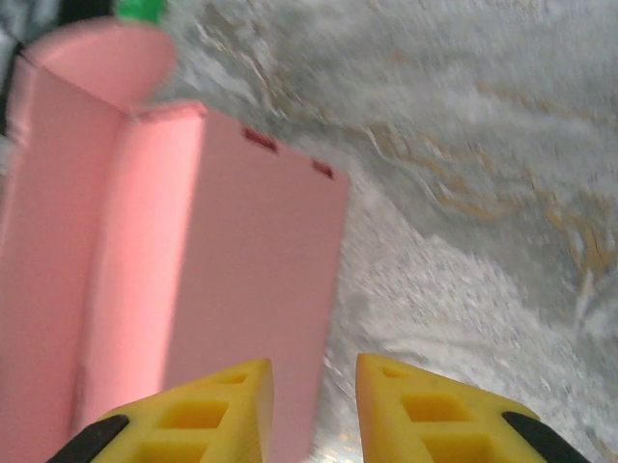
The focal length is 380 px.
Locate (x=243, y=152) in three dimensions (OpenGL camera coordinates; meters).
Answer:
(-0.024, 0.029, -0.136)

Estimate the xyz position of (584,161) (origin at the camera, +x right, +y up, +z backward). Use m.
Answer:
(0.107, 0.027, -0.145)

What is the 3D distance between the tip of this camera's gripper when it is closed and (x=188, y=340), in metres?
0.05

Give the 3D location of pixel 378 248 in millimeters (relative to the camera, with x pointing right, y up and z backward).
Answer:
(34, -8, -189)

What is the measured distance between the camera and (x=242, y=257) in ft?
0.46

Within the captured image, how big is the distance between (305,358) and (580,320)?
0.381 ft

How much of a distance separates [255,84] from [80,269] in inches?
6.67

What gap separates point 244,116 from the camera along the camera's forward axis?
0.25 meters

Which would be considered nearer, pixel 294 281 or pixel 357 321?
pixel 294 281

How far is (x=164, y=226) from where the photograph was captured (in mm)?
123

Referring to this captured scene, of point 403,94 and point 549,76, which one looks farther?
point 403,94

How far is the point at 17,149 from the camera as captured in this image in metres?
0.11

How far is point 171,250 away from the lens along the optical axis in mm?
120

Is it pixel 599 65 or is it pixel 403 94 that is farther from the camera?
pixel 403 94

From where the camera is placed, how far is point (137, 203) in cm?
13.2

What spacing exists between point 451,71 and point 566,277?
105 millimetres

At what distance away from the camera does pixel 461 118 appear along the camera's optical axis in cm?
17.4

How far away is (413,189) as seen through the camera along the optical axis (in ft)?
0.60

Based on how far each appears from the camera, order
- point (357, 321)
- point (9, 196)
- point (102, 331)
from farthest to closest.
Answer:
point (357, 321), point (102, 331), point (9, 196)

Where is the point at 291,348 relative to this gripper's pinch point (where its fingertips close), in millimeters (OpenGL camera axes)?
(-10, -18, -80)

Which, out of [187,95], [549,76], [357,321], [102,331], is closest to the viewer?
[102,331]

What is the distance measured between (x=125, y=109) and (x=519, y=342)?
0.18 meters

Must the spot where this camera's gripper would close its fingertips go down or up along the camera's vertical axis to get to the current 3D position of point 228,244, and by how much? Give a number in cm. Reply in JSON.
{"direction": "up", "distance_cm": 3.1}

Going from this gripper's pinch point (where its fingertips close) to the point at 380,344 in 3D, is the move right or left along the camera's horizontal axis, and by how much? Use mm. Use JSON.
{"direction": "right", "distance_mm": 33}

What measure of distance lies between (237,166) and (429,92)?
0.352 ft

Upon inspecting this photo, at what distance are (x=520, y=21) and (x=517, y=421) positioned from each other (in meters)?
0.17

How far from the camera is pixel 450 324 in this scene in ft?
0.54
